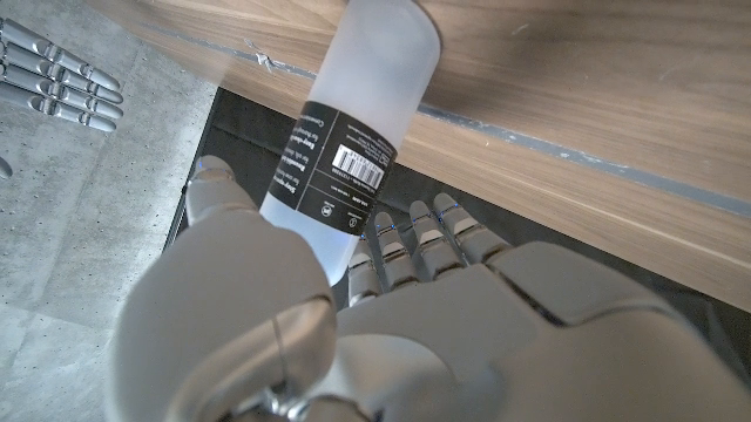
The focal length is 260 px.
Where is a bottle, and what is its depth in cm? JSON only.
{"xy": [384, 48], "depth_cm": 13.3}
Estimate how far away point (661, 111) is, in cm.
12.1
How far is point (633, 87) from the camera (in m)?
0.12
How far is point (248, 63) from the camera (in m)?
0.40
